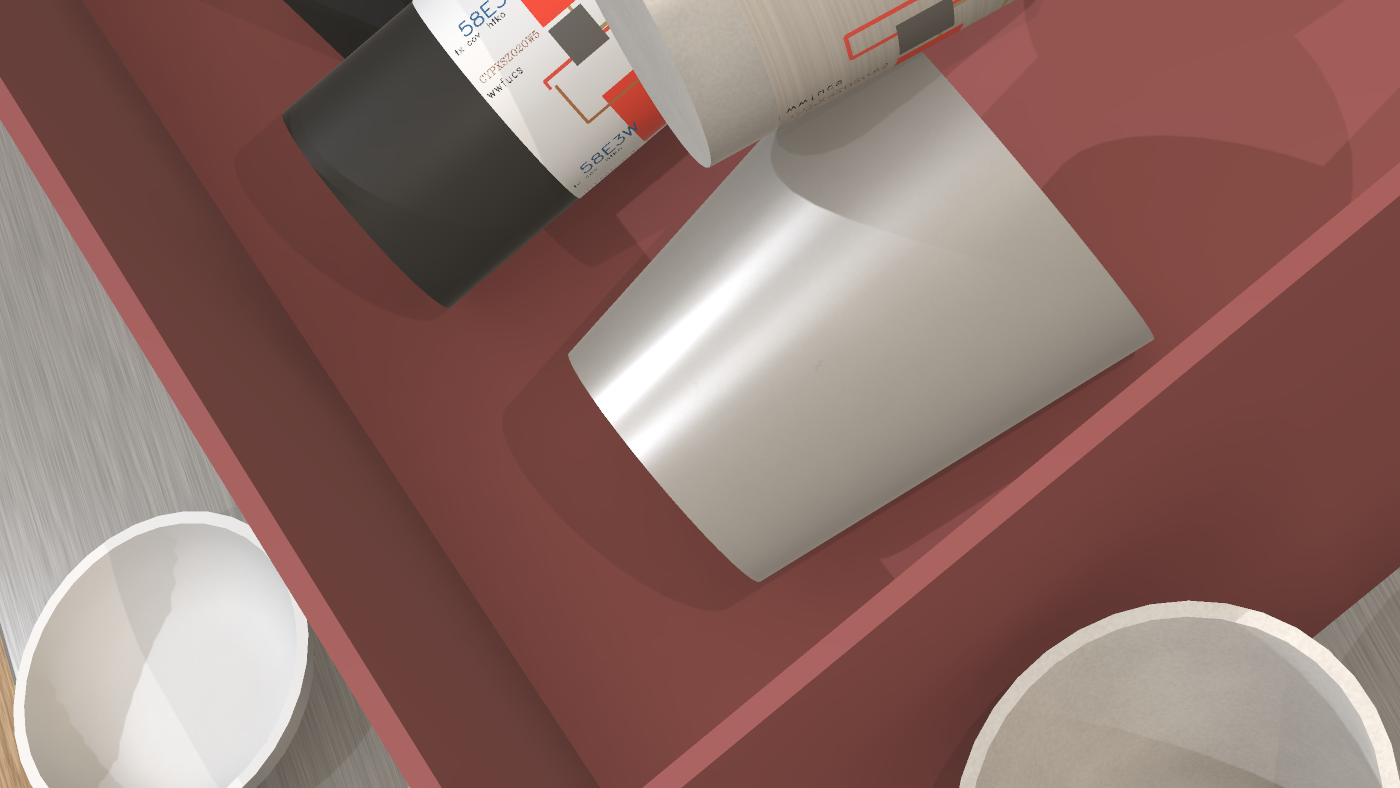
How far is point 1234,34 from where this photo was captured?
2.326 feet

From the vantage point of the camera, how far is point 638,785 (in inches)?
27.43

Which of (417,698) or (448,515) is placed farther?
(448,515)

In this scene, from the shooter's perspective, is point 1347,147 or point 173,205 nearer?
point 1347,147

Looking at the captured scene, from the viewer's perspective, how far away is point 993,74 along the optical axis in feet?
2.40

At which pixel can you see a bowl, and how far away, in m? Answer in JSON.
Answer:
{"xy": [165, 663], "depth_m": 0.761}

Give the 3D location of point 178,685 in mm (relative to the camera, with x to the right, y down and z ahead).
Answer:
(-123, 69, 757)

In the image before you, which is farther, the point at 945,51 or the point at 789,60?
the point at 945,51

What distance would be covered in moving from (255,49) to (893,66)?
259 millimetres

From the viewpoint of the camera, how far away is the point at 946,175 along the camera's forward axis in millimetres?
624

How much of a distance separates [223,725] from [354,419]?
0.08 m

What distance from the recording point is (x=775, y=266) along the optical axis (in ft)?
2.08

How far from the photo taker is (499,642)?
0.72 meters

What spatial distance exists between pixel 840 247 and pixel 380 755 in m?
0.18

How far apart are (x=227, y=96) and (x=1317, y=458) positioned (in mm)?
341

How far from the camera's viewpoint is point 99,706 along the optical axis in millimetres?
760

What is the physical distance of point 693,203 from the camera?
0.75 meters

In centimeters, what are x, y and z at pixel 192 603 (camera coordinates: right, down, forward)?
(-12.1, 5.0, 76.3)
